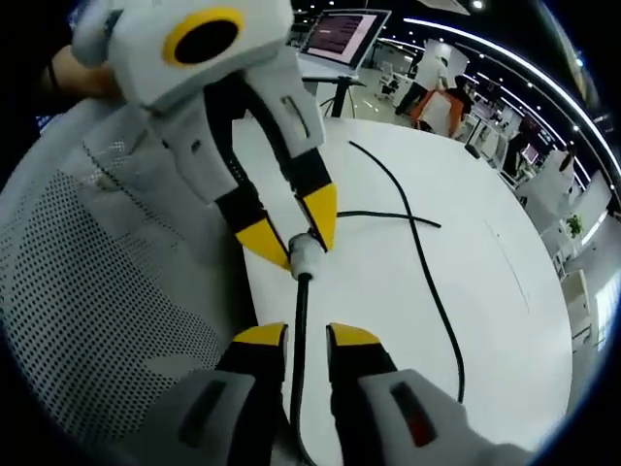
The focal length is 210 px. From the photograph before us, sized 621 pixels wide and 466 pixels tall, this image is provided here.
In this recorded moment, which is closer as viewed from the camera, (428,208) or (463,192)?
(428,208)

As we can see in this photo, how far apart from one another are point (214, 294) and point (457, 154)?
0.923 meters

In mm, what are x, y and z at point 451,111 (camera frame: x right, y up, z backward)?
(1866, 1641, -1853)

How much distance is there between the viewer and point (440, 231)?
0.330 meters

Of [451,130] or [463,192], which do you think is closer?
[463,192]

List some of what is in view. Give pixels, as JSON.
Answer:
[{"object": "black cable", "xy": [299, 307]}]

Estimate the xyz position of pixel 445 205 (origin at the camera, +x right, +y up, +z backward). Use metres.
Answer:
(0.304, 0.067, -0.385)

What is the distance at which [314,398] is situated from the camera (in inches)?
6.25

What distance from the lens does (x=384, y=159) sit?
1.447 ft

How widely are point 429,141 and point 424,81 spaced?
3.384 m

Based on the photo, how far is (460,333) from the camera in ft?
0.710

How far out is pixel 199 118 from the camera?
74 mm

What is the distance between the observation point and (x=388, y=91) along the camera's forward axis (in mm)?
3733

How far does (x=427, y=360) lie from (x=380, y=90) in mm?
5467

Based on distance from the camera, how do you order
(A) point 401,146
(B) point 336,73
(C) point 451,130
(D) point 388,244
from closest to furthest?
1. (D) point 388,244
2. (B) point 336,73
3. (A) point 401,146
4. (C) point 451,130

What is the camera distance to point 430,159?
1.684ft

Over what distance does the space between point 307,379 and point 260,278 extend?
0.125 m

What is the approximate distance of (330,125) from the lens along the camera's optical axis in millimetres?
503
